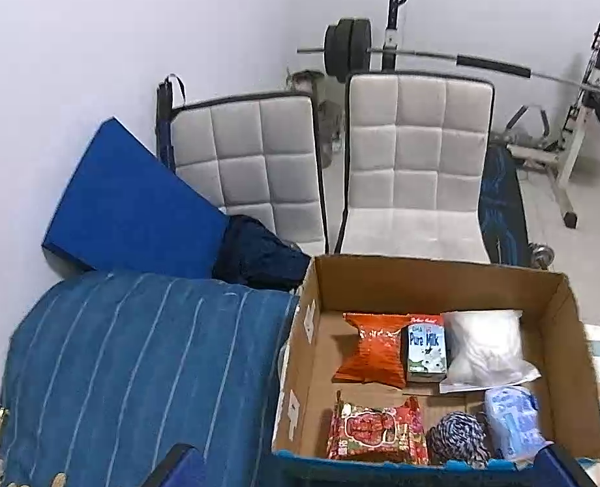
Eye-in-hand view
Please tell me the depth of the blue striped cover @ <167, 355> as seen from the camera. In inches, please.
20.2 inches
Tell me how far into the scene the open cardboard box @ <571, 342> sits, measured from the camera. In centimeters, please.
38.2 centimeters
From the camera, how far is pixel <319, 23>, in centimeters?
177.1 centimeters
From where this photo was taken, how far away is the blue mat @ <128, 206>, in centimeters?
75.8 centimeters
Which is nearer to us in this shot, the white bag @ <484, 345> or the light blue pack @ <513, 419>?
The light blue pack
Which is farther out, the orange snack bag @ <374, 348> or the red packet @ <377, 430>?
The orange snack bag
